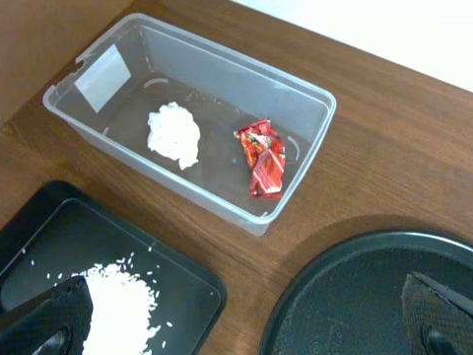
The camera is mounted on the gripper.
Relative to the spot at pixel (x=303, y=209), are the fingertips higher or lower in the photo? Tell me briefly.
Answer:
In the photo, the fingertips appear lower than the spot at pixel (x=303, y=209).
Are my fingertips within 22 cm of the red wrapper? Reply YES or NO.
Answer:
NO
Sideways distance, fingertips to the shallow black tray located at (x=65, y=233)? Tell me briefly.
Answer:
Should be 23.3 cm to the left.
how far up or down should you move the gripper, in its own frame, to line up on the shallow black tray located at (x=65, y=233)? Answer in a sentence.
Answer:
You'd move 16.7 cm down.
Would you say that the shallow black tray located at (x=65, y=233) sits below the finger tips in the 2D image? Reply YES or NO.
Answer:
NO.
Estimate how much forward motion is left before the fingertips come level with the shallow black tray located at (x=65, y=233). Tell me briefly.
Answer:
Approx. 25.9 cm.
